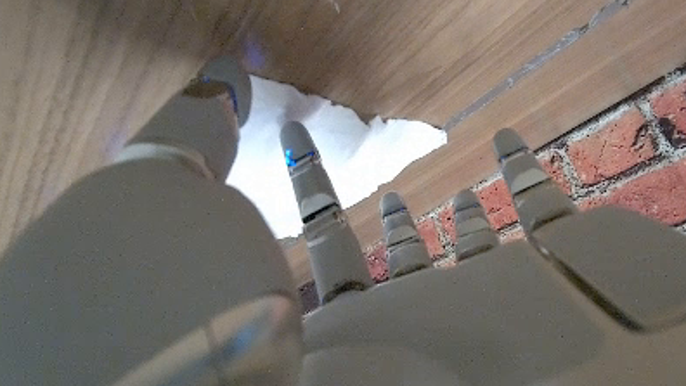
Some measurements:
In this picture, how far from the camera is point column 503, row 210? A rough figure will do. 53 cm
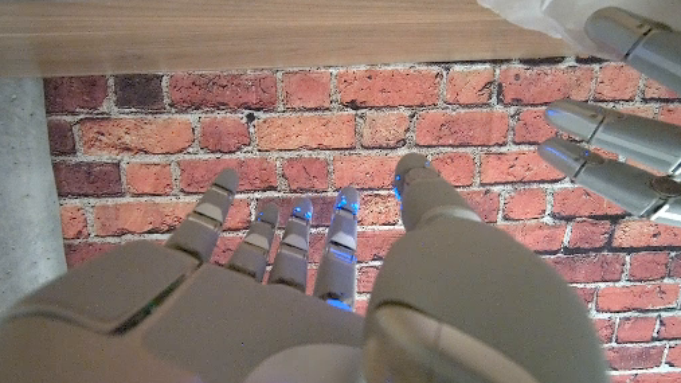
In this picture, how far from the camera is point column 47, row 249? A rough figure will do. 51 cm
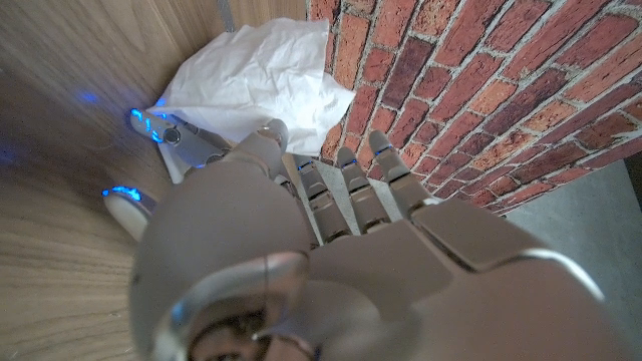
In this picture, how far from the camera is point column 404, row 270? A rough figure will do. 6 cm
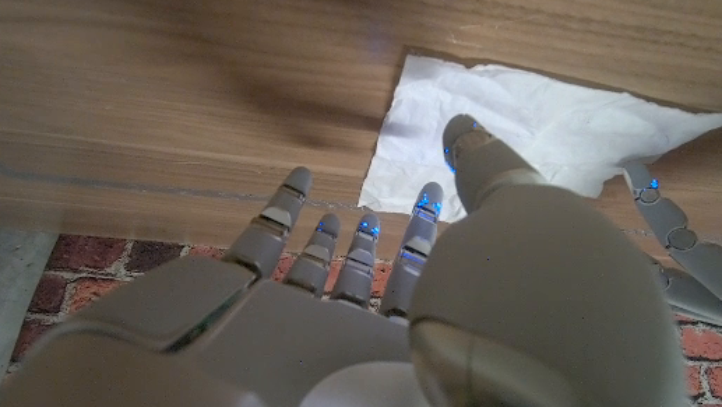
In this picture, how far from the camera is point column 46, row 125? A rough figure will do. 24 cm
